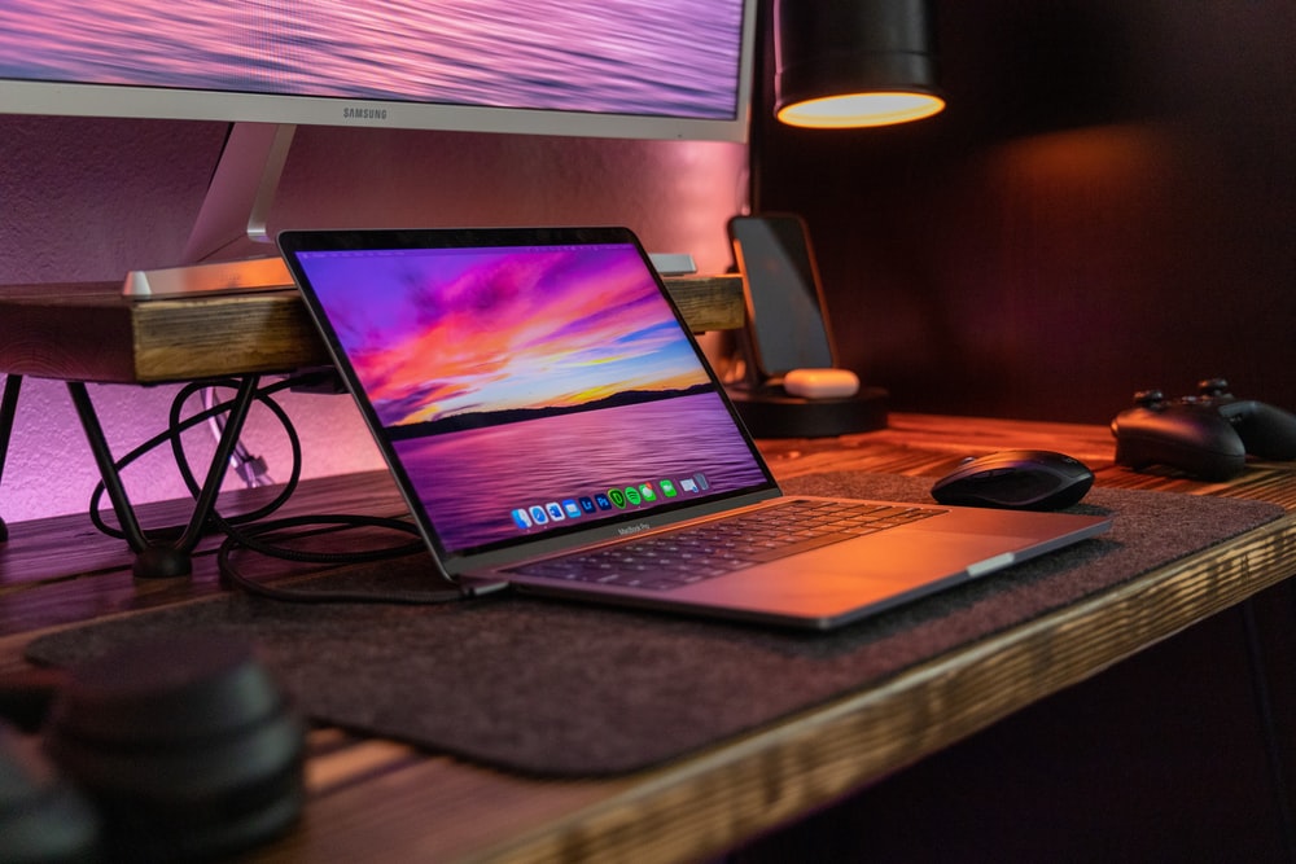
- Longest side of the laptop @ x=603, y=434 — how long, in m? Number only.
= 0.377
